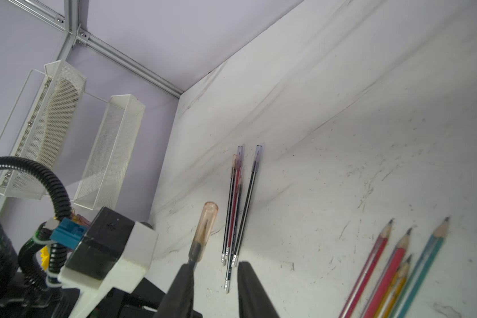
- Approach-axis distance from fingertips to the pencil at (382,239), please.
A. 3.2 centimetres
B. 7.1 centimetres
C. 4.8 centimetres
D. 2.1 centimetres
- B.
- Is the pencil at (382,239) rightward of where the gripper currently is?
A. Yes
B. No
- A.
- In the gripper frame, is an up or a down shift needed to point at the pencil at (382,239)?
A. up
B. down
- B.
